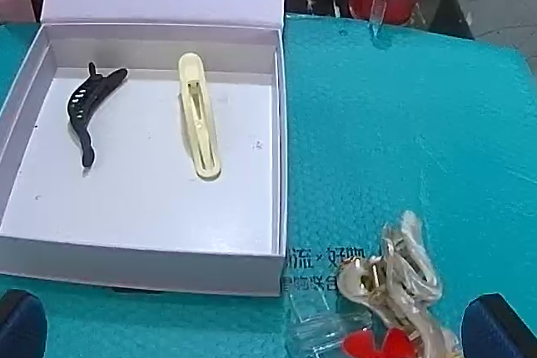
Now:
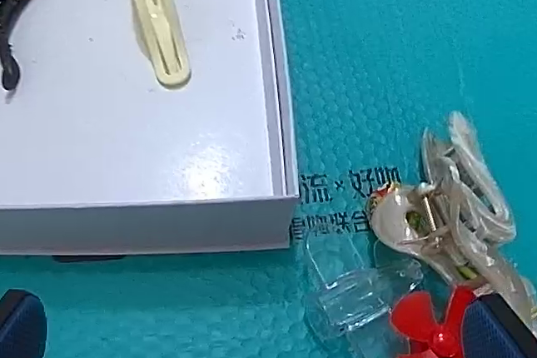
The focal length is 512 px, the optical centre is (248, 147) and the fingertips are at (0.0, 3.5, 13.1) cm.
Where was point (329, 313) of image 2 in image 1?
[302, 341]
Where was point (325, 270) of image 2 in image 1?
[302, 313]
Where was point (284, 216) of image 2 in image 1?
[276, 272]
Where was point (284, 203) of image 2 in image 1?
[276, 260]
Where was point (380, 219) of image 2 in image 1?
[343, 279]
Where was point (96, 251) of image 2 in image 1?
[141, 285]
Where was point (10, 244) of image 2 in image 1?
[77, 274]
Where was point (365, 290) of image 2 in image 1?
[330, 329]
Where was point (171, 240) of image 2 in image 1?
[195, 282]
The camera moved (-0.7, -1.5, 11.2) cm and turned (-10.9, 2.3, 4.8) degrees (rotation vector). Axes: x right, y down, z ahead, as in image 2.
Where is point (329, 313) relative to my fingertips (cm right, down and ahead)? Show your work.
In image 1: (302, 341)
Lens distortion: large, but it has little effect on this depth
Corrected for the turn = (302, 341) rotated by (10.9, -2.3, -4.8) degrees = (290, 232)
Parallax in y = 232 - 313 = -81 px
Pixels from centre = 232 - 147 = 85 px
Depth = (focal length * move down - pixels from centre * move ahead) / parallax = (512 * (-1.5) - 85 * 11.2) / (-81) = (-768 - 952) / (-81) = -1720 / (-81) = 21.2 cm
Right of the camera ~ 3.5 cm
Down from the camera ~ 7.2 cm
Offset = (right, down, depth) - fingertips = (3.5, 7.2, 21.2) - (0.0, 3.5, 13.1) = (3.5, 3.7, 8.1) cm
Would the fingertips close on that exact spot? no
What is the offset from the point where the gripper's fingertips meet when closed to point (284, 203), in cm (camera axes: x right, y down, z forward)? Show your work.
In image 1: (276, 260)
Lens distortion: small
Corrected for the turn = (276, 260) rotated by (10.9, -2.3, -4.8) degrees = (260, 159)
Parallax in y = 159 - 203 = -44 px
Pixels from centre = 159 - 147 = 12 px
Depth = (focal length * move down - pixels from centre * move ahead) / parallax = (512 * (-1.5) - 12 * 11.2) / (-44) = (-768 - 134.4) / (-44) = -902.4 / (-44) = 20.5 cm
Right of the camera = (x - centre x) * depth / focal length = (284 - 248) * 20.5 / 512 = 1.4 cm
Down from the camera = (y - centre y) * depth / focal length = (203 - 147) * 20.5 / 512 = 2.2 cm
Offset = (right, down, depth) - fingertips = (1.4, 2.2, 20.5) - (0.0, 3.5, 13.1) = (1.4, -1.3, 7.4) cm
Would the fingertips close on that exact spot? no
